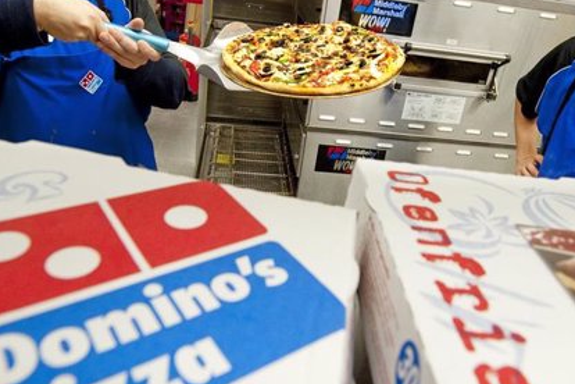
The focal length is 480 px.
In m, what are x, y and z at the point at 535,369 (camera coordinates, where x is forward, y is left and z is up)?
(0.34, -0.18, -0.13)

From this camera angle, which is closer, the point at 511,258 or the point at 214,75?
the point at 511,258

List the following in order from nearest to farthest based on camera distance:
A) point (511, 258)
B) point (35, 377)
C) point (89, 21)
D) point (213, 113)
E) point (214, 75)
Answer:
point (35, 377) → point (511, 258) → point (89, 21) → point (214, 75) → point (213, 113)

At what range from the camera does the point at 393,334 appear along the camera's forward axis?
0.40 metres

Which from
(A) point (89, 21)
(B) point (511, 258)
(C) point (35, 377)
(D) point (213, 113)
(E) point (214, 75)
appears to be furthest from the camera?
(D) point (213, 113)

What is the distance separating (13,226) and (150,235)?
112mm

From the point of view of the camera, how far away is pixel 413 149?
84.8 inches

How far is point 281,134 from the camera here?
2.81 meters

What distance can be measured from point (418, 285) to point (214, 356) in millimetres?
173

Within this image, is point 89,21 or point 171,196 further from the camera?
point 89,21

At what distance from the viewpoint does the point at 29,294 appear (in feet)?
1.21

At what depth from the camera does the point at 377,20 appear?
6.05 feet

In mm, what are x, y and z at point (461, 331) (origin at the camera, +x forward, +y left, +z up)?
(361, -133, -106)

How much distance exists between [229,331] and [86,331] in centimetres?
10

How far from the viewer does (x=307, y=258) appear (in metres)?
0.44

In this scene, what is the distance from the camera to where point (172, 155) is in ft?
12.2

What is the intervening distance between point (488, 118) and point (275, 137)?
1200 millimetres

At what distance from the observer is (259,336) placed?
14.3 inches

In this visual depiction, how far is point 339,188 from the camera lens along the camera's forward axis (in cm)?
221

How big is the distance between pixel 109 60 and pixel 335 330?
122 cm

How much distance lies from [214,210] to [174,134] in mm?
3803

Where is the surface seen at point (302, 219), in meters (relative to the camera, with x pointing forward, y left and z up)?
(0.50, -0.02, -0.03)

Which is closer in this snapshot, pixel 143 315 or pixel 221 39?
pixel 143 315
